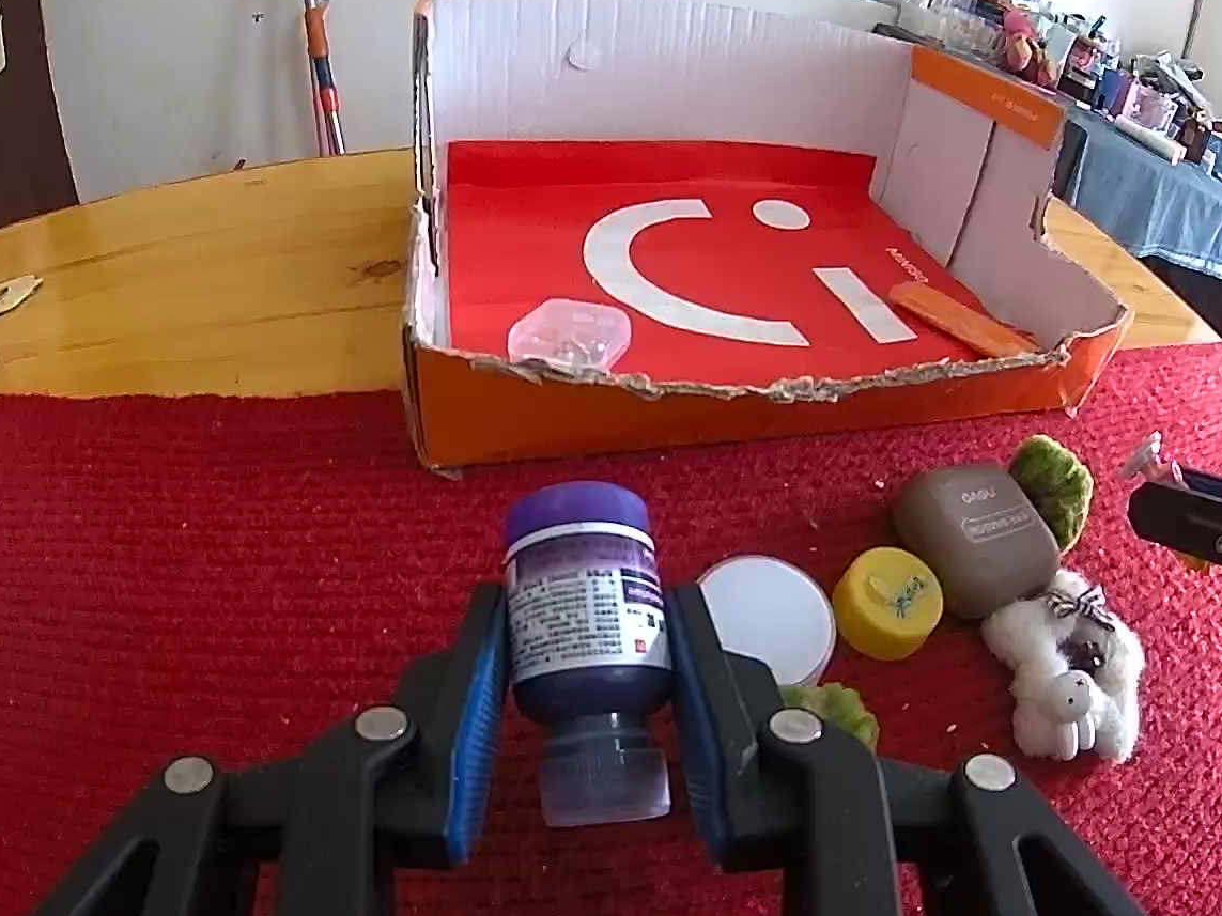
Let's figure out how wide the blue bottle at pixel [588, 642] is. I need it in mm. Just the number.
25
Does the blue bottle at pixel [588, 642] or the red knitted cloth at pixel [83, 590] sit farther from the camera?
red knitted cloth
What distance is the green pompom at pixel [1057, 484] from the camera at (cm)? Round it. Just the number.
17
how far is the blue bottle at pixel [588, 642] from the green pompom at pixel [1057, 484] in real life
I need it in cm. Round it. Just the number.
17
